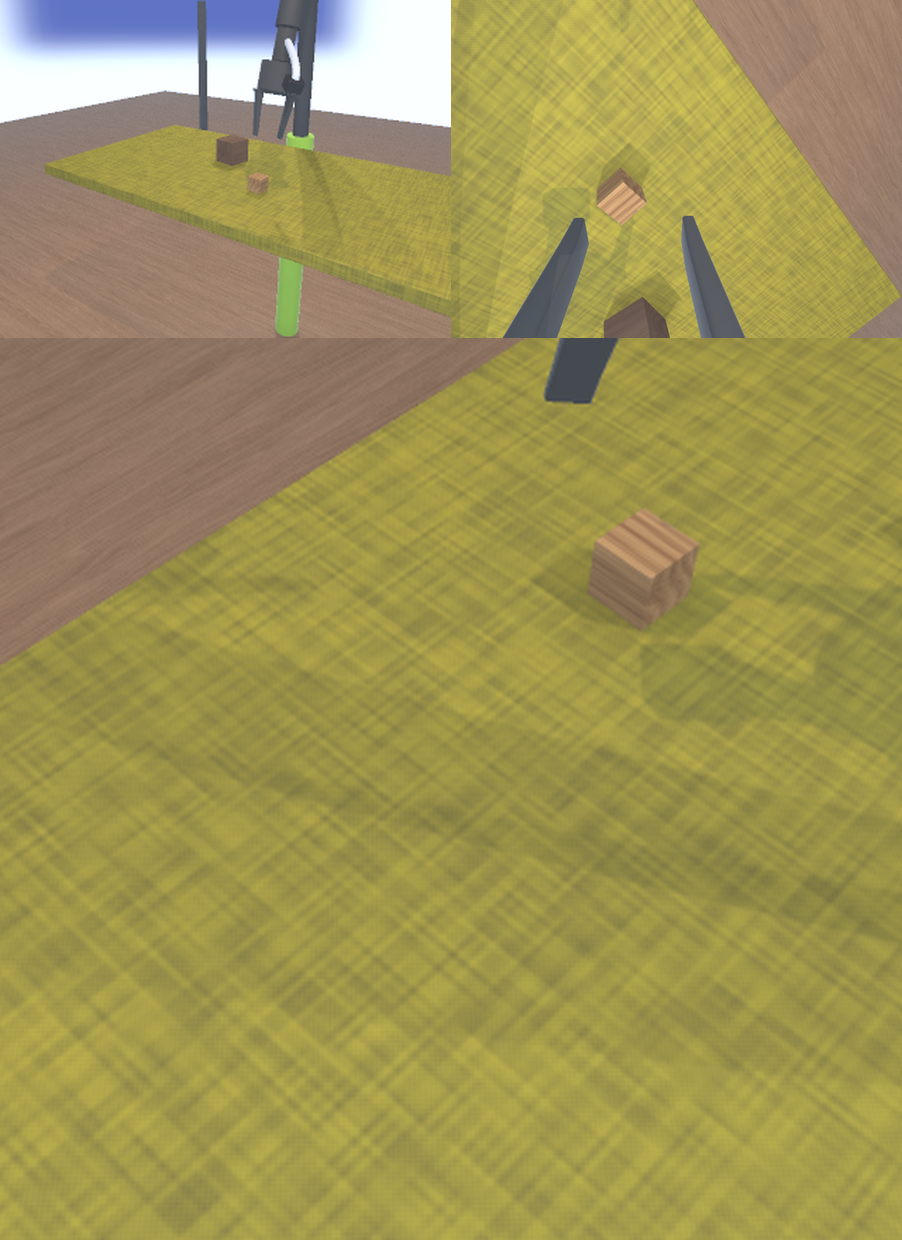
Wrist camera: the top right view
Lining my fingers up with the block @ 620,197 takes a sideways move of 2.1 cm left.
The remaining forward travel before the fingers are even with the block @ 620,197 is 10.1 cm.
